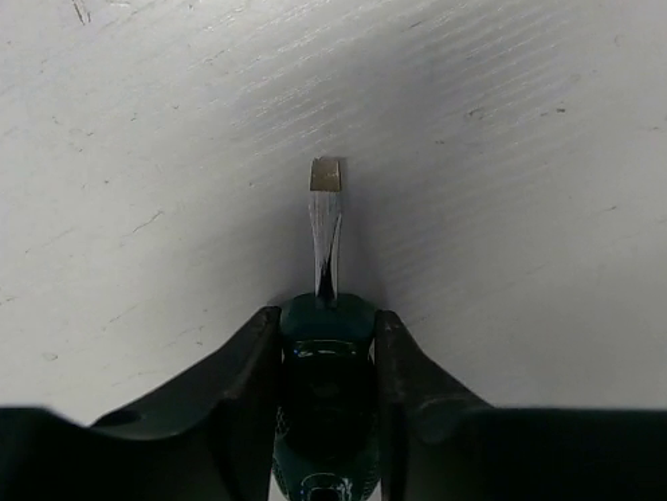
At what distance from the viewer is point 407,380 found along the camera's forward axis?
0.09 m

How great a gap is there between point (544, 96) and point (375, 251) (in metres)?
0.06

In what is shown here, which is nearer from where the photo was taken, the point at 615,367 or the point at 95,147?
the point at 95,147

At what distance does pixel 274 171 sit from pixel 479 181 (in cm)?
5.2

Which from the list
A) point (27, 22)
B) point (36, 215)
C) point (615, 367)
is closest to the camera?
point (27, 22)

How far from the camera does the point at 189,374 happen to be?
0.10m

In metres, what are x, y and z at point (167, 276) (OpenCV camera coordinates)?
(-0.045, 0.007, 0.145)

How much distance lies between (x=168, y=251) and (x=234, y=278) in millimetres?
19

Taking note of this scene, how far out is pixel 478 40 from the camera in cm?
11.8

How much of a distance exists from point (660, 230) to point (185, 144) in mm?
125

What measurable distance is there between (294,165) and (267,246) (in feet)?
0.08

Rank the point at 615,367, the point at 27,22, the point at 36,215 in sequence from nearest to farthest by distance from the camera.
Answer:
1. the point at 27,22
2. the point at 36,215
3. the point at 615,367

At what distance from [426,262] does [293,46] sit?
6.4cm

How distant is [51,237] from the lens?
5.52 inches

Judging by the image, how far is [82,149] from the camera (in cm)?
13.0

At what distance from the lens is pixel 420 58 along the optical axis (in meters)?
0.12

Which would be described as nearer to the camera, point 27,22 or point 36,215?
point 27,22

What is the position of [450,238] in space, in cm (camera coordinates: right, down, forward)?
(3.1, -0.3, 13.9)

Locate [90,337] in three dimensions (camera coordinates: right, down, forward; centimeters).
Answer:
(-7.1, 2.6, 15.5)

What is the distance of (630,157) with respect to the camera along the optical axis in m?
0.13

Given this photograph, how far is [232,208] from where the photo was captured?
0.447 ft

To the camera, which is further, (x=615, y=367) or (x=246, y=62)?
(x=615, y=367)

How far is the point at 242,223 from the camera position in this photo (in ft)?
0.45
